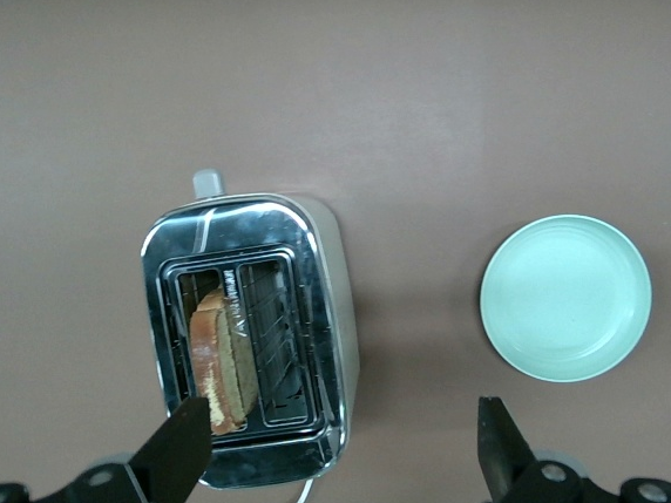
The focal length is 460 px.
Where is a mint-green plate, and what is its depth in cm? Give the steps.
Location: (567, 289)
Edge pixels: (481, 298), (650, 298)
Apparent span = 650 − 481 = 169 px
Physical span ≈ 19.7 cm
Depth = focal length × physical span ÷ apparent span = 460 × 19.7 ÷ 169 = 53.6 cm
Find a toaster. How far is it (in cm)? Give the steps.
Location: (265, 247)
Edge pixels: (234, 194), (275, 483)
Apparent span = √((275 − 234)² + (483 − 194)²) = 292 px
Physical span ≈ 24.8 cm
Depth = focal length × physical span ÷ apparent span = 460 × 24.8 ÷ 292 = 39.1 cm
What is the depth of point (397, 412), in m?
0.565
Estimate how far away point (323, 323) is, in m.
0.376
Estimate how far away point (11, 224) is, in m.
0.558
